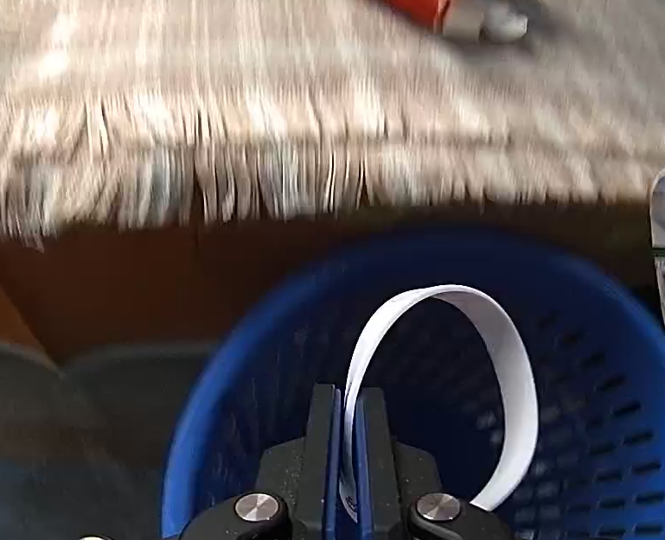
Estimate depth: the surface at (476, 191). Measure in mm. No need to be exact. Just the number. 178
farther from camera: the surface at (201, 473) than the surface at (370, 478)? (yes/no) Yes
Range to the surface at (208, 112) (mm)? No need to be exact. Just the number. 170
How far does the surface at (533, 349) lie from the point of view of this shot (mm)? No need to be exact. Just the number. 290
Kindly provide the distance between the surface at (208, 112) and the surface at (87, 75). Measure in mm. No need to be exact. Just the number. 49
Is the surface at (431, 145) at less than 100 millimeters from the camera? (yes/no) No
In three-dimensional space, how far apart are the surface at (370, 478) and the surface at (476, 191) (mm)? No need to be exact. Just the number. 118
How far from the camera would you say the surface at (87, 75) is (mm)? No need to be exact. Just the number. 168
